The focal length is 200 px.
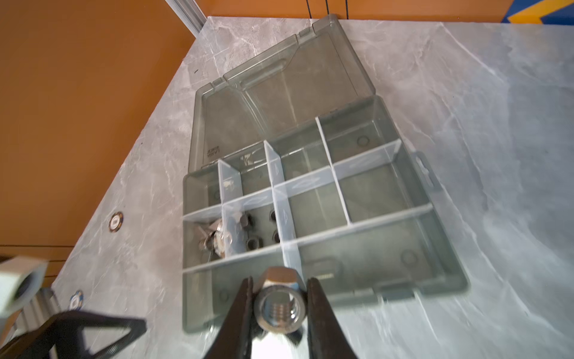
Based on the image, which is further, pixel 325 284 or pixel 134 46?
pixel 134 46

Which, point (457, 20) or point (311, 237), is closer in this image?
point (311, 237)

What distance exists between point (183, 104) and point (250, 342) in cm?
48.3

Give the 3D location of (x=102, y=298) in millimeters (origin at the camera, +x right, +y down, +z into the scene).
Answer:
(-331, 217, 374)

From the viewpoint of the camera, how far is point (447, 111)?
0.245m

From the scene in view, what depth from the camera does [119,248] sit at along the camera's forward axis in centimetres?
39.6

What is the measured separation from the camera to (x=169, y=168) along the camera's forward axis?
40.8 centimetres

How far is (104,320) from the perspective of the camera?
0.701ft

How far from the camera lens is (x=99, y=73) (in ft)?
1.450

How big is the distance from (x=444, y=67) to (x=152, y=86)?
2.013 feet

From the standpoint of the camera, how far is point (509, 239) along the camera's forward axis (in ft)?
0.632

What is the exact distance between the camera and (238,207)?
28.1 centimetres

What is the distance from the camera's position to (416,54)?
0.281m

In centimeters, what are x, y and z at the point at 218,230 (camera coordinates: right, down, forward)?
(-9.0, 7.5, 28.9)

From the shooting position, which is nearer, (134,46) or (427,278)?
(427,278)

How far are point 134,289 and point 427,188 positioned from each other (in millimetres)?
460

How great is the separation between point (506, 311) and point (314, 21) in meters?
0.450
